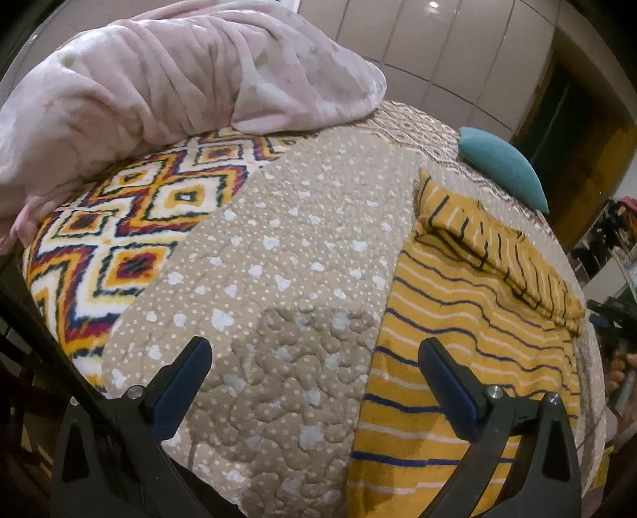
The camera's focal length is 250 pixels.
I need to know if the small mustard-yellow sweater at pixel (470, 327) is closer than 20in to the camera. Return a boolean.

true

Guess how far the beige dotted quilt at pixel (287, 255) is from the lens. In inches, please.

The camera is 9.3in from the beige dotted quilt at pixel (287, 255).

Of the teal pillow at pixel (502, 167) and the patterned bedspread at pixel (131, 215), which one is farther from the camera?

The teal pillow is the farther one.

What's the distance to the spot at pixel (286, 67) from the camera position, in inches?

That's 13.9in.

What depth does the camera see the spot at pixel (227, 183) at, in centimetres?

Close to 29.8cm.

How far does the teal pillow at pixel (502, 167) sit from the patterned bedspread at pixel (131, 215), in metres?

That's roughly 1.001m.

